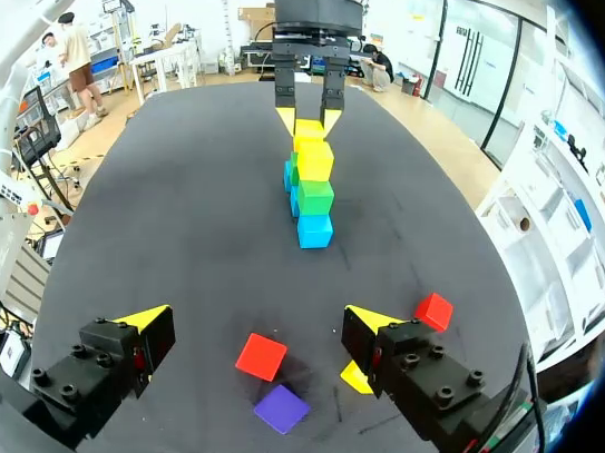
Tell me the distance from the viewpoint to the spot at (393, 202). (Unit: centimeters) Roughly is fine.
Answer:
I'd estimate 33 cm.
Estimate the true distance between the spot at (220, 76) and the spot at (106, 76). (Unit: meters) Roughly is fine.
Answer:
Around 2.25 m.
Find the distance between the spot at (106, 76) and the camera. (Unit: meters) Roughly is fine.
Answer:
Roughly 2.41 m.
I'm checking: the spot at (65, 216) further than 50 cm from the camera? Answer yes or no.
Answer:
Yes
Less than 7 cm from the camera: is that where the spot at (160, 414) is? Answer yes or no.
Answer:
No
